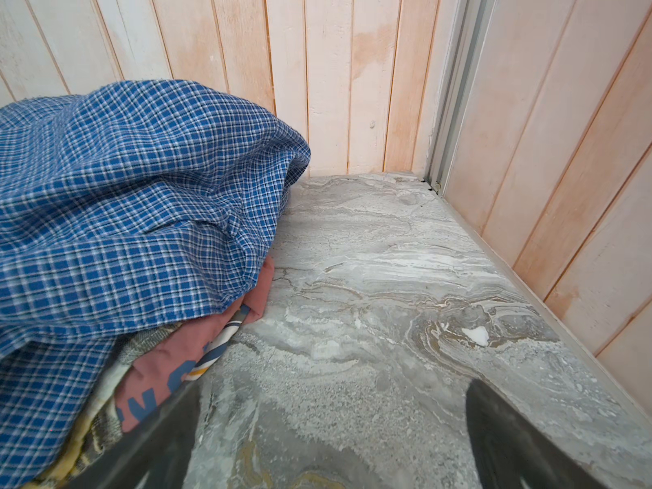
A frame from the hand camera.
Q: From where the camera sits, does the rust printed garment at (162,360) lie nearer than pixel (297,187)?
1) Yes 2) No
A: 1
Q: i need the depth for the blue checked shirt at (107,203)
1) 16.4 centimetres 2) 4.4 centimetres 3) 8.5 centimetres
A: 1
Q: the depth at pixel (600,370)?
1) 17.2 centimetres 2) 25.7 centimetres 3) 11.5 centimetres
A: 2
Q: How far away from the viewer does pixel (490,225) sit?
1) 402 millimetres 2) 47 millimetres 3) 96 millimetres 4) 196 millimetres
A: 1
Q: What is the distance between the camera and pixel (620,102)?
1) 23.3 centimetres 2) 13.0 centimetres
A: 1
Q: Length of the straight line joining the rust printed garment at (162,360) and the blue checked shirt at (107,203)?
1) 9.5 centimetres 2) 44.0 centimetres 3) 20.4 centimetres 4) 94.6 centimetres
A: 1
